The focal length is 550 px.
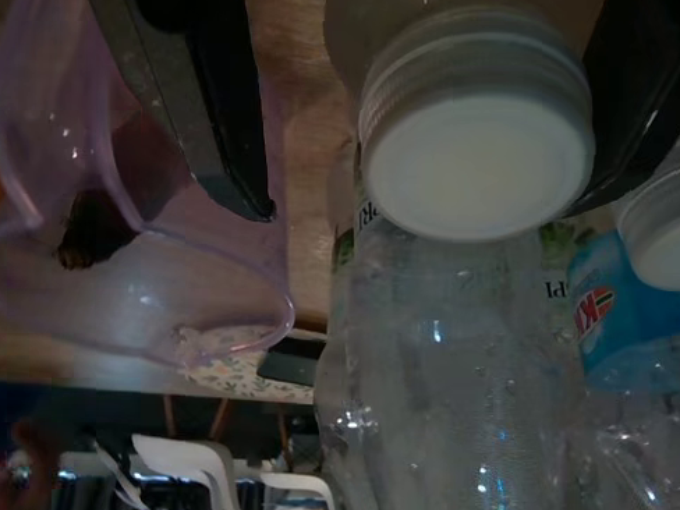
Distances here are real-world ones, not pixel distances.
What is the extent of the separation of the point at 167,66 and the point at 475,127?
41 millimetres

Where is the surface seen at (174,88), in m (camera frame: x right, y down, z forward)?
(-0.021, -0.021, 0.071)

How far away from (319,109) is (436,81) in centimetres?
16.2

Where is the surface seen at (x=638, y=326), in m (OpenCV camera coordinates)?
(0.082, 0.020, 0.147)

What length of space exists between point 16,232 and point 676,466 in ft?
0.619

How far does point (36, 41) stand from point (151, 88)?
98 millimetres

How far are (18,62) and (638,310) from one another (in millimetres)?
176

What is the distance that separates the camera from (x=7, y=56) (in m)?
0.142

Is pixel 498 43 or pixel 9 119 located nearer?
pixel 498 43

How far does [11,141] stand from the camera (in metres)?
0.142

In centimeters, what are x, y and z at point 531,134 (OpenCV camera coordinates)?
(2.7, -1.7, 7.6)

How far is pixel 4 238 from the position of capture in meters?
0.162

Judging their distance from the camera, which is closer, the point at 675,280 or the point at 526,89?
the point at 526,89

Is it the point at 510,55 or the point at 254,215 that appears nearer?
the point at 510,55

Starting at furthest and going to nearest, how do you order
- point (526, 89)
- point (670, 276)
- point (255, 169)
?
point (670, 276)
point (255, 169)
point (526, 89)

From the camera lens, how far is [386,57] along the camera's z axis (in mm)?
85

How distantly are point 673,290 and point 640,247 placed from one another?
0.079ft

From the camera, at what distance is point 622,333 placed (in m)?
0.150

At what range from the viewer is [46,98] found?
146mm

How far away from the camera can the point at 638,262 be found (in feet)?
0.409

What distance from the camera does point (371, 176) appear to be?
8.6 cm

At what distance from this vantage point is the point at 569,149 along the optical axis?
0.254 ft

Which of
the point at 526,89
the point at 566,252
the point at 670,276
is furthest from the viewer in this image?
the point at 566,252
